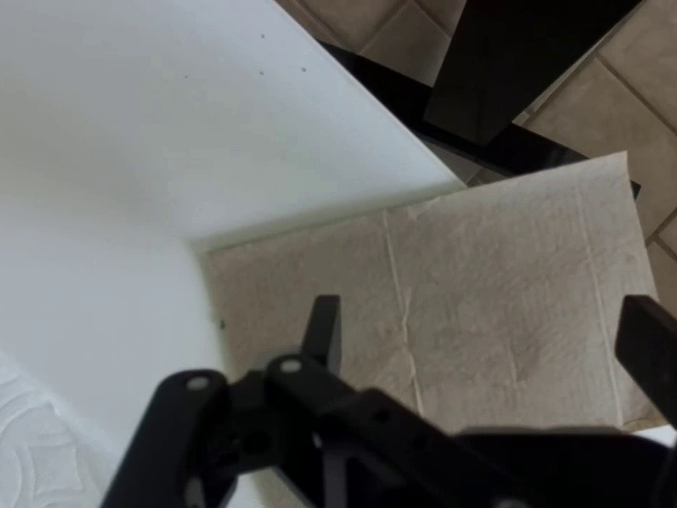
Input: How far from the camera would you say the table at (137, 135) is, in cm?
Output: 20.1 cm
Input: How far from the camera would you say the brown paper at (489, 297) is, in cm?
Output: 19.3 cm
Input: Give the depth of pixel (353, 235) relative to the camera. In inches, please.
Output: 7.7 in
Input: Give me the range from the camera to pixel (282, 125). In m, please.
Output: 0.198 m
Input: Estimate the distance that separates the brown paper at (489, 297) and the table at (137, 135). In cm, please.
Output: 14.6 cm
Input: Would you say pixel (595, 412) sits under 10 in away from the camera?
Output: yes
